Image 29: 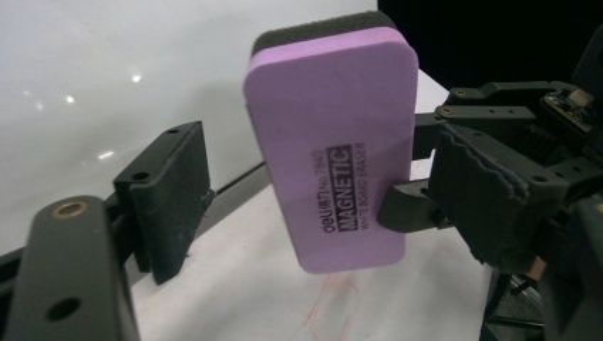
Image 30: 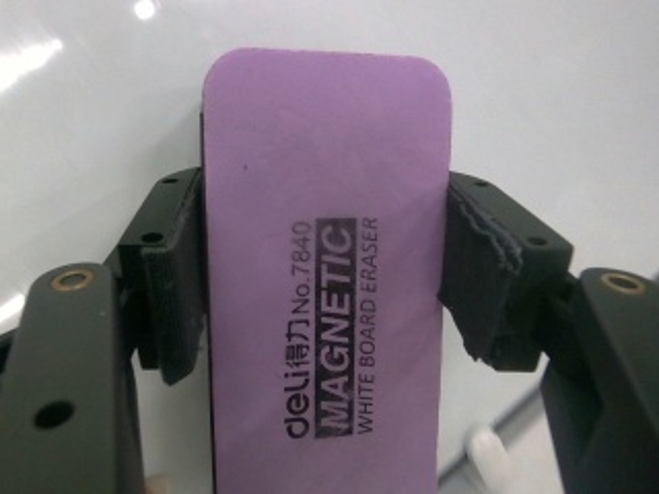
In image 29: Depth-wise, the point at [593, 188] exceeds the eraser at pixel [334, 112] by 0.037 meters.
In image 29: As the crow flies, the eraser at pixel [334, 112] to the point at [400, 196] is 0.041 meters.
